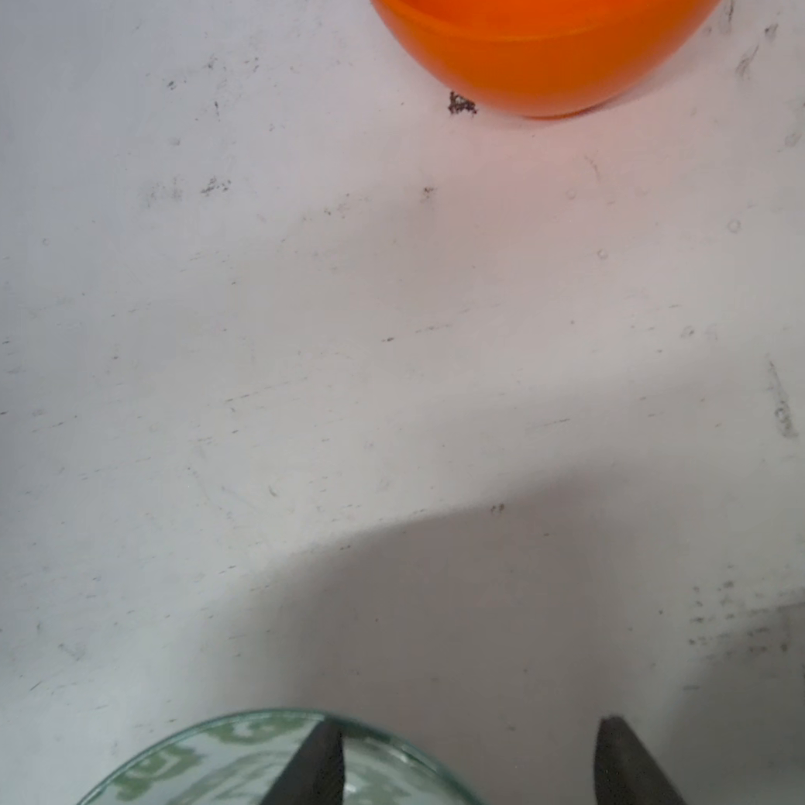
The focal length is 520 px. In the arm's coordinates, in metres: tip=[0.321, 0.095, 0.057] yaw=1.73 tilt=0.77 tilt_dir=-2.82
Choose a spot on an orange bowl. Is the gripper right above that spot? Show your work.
Orange bowl: at (532, 50)
Where the gripper would land: (500, 702)
Offset right in the picture ≈ 0.015 m
Offset up in the picture ≈ 0.140 m
Picture right, in the arm's axes = (cos(yaw), sin(yaw)) = (cos(1.73), sin(1.73)) = (-0.159, 0.987)
Picture up, in the arm's axes = (-sin(yaw), cos(yaw)) = (-0.987, -0.159)
Move = offset right * picture right + offset up * picture up = 0.015 * (-0.159, 0.987) + 0.140 * (-0.987, -0.159) = (-0.141, -0.007) m
New position = tip + move = (0.321, 0.095) + (-0.141, -0.007) = (0.180, 0.088) m
Distance to move = sqrt((-0.141)^2 + (-0.007)^2) = 0.141 m
Lined up (within 0.02 m)? 0.141 >= 0.02, so no
